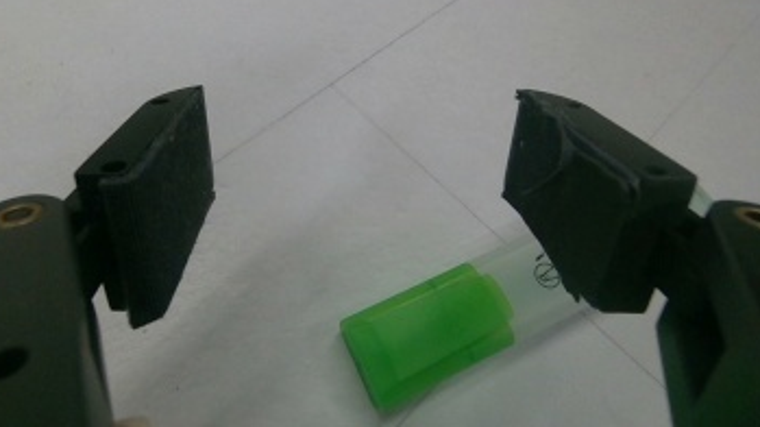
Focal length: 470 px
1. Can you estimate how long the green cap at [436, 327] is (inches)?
The span of the green cap at [436, 327] along its longest direction is 1.7 in.
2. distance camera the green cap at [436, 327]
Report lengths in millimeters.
The estimated depth of the green cap at [436, 327] from the camera is 123 mm.
